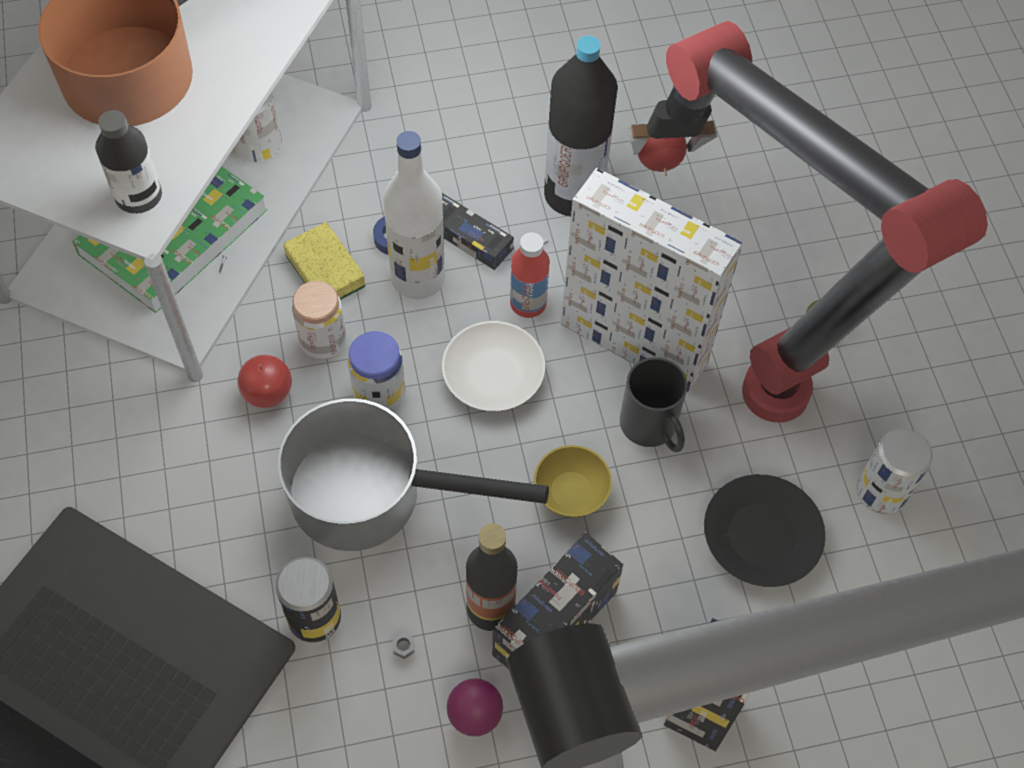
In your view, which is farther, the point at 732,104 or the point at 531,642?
the point at 732,104

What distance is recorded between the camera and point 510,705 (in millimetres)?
1656

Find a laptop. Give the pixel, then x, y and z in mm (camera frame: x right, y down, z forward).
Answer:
[122,657], at (-467, 328, 1661)

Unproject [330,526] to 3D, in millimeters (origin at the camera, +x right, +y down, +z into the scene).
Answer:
(-220, 172, 1675)

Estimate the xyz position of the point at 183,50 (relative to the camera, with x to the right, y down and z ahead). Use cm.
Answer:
(-40.3, -40.9, 169.7)

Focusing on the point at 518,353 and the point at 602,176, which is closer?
the point at 602,176

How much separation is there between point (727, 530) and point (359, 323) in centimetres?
57.3

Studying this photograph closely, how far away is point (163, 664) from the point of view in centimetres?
165.9

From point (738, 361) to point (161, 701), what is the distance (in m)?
0.868

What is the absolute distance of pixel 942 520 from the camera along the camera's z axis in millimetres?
1784

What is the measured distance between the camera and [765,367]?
1.769 meters

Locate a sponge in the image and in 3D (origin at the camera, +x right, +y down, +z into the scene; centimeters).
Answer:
(324, 260), at (-26.0, -17.1, 192.0)

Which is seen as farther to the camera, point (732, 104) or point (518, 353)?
point (518, 353)

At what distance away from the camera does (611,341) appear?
187.0 centimetres

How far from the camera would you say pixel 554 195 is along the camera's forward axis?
197.6cm

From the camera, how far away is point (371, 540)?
1.728 meters

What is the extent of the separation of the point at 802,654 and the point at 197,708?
2.856 feet

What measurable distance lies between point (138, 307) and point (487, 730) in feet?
2.503

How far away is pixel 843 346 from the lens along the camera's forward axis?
75.06 inches
